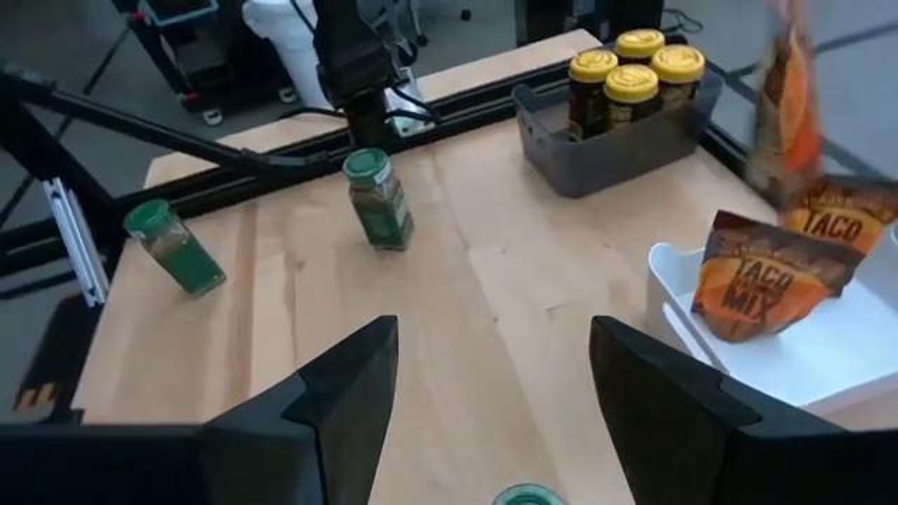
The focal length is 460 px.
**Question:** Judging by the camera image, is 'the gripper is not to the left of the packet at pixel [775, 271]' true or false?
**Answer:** false

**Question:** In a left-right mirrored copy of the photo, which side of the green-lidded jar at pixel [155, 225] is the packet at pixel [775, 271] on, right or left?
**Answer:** left

